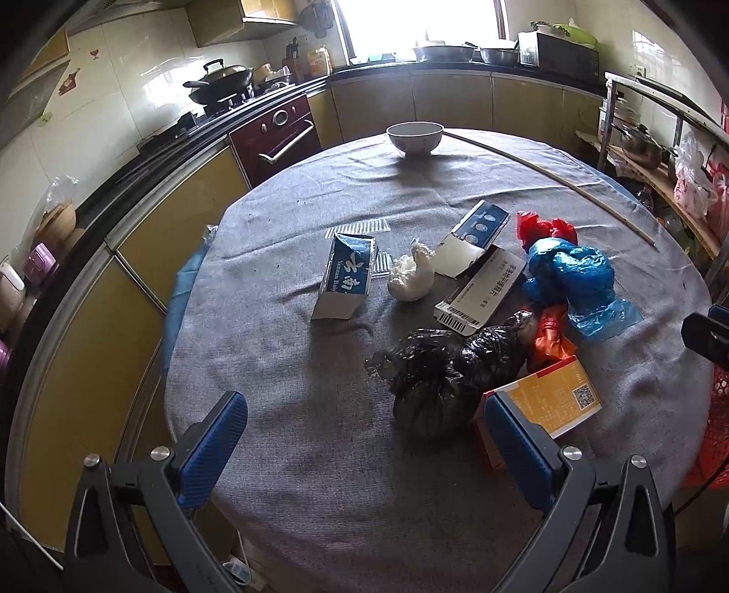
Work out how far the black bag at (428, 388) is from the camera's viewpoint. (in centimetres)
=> 17.5 cm
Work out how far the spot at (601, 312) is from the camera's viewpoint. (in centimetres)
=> 15.0 cm
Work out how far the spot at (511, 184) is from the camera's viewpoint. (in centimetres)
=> 38.9 cm
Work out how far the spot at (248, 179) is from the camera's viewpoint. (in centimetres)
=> 67.0 cm
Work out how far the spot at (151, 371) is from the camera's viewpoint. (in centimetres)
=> 41.4 cm
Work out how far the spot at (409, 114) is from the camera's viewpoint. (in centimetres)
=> 120.8 cm
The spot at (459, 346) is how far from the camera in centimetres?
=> 17.8 cm
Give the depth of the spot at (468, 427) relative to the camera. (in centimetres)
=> 19.1 cm
